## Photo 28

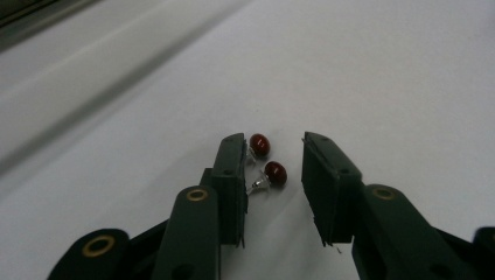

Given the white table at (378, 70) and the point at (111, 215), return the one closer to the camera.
the point at (111, 215)
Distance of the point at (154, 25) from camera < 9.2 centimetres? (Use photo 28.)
no
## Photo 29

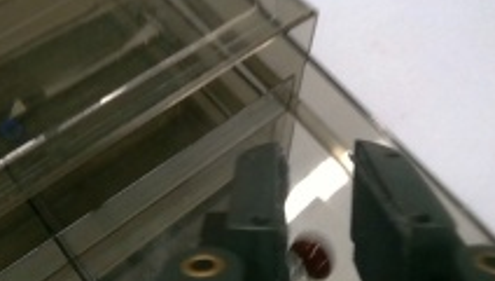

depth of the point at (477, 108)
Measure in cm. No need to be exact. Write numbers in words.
twenty-four centimetres
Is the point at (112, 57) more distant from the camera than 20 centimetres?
yes
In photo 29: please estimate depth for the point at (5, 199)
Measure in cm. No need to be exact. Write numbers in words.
ten centimetres
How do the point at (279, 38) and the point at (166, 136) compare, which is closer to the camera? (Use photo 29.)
the point at (279, 38)
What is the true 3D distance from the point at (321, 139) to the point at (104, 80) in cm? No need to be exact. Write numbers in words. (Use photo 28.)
twelve centimetres
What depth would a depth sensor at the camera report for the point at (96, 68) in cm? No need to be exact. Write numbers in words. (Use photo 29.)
twenty-four centimetres
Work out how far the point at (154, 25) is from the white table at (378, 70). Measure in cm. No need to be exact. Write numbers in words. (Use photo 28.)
fourteen centimetres
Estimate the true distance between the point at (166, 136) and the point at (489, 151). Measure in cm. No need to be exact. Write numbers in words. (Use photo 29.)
fifteen centimetres
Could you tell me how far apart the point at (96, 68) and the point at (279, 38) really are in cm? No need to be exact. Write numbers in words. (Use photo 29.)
fourteen centimetres
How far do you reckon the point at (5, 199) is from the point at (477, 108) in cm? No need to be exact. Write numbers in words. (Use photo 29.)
twenty-one centimetres
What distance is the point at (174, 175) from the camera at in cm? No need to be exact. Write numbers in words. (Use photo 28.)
twelve centimetres
